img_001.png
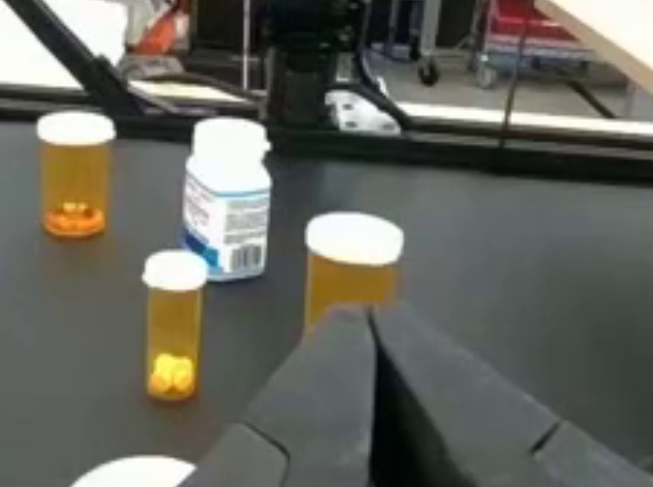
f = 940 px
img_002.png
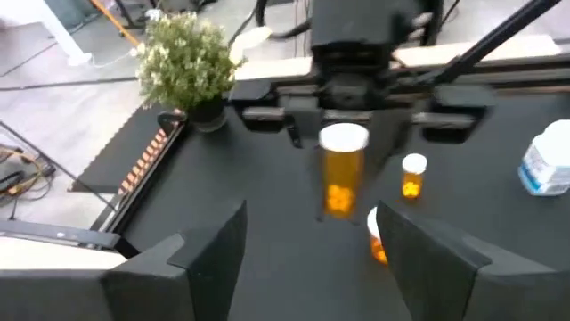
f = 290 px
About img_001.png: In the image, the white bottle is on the left.
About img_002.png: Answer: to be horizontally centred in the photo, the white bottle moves left.
